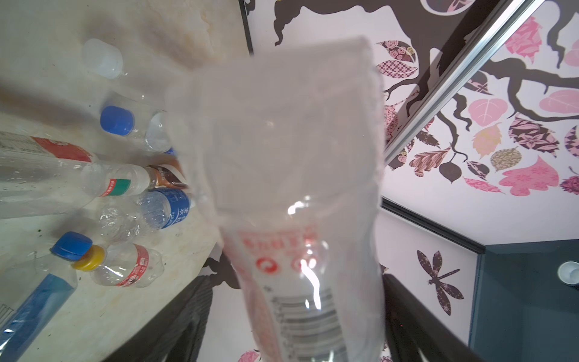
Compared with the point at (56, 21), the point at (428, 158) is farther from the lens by 38 centimetres.
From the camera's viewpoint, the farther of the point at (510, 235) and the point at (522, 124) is the point at (510, 235).
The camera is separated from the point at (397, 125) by 53 centimetres.
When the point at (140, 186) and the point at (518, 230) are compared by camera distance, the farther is the point at (518, 230).
